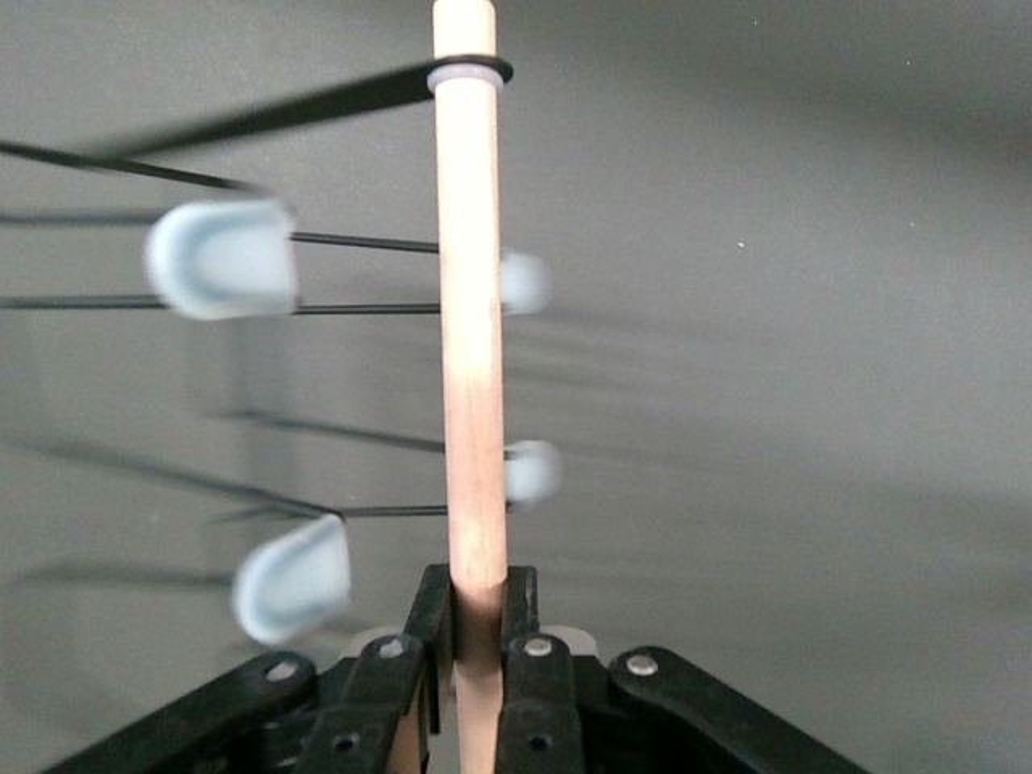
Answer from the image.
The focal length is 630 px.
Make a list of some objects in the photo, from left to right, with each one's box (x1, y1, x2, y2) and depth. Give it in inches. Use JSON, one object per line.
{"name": "black rubber band", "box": [0, 140, 268, 195], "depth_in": 17.1}
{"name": "black rubber band", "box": [0, 295, 440, 316], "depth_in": 17.9}
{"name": "black rubber band", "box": [90, 55, 513, 158], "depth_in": 17.2}
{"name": "white plastic hook", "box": [145, 200, 298, 321], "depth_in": 5.8}
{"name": "white plastic hook", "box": [232, 514, 352, 647], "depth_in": 6.1}

